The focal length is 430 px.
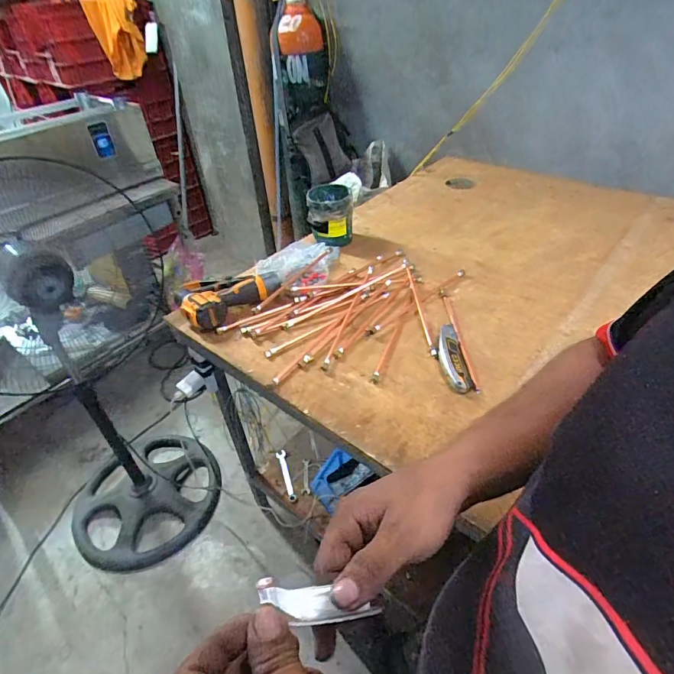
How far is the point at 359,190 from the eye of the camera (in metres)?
1.59

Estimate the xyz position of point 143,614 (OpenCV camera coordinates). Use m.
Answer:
(-0.570, 0.816, 1.256)

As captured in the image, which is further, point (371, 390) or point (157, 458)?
point (157, 458)

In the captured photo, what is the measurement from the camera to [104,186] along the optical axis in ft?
5.07

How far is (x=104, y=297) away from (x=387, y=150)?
1.43m

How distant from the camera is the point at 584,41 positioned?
109.6cm

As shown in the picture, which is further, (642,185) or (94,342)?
(94,342)

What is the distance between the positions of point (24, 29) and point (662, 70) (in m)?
2.33

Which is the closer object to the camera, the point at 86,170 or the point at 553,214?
the point at 553,214

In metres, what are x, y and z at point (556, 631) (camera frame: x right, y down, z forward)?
(0.104, 0.139, 0.202)

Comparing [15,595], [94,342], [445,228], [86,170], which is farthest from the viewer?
[94,342]

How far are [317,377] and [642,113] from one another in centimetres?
116.1

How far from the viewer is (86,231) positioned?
5.222 feet

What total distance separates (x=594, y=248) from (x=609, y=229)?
103 millimetres

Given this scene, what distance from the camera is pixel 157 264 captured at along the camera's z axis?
2046mm

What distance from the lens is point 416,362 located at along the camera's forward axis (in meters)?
0.78

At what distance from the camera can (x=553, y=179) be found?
136.3 cm

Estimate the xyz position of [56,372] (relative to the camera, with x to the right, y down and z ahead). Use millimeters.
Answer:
(-1107, 140, 1686)

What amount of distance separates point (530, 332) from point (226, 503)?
1131 mm

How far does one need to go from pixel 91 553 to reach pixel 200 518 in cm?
33.4

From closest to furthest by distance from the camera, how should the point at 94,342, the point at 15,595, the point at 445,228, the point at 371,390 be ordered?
the point at 371,390 < the point at 445,228 < the point at 15,595 < the point at 94,342

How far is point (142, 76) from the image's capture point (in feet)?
6.78

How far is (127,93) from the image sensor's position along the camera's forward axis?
86.83 inches
